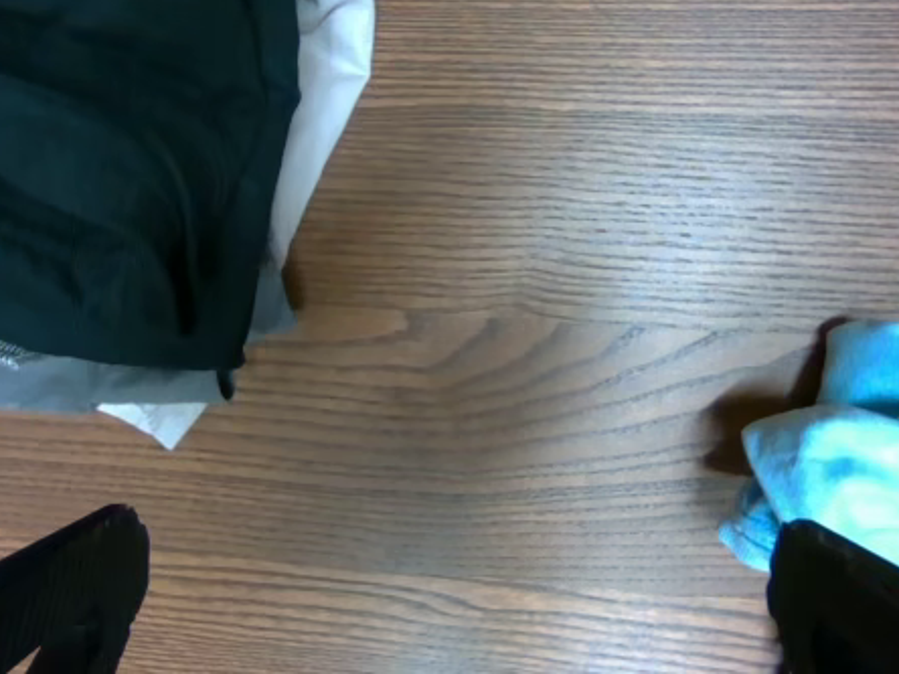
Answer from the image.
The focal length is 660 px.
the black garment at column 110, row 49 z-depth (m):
0.192
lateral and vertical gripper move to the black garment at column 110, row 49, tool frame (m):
left: 0.103, up: 0.057
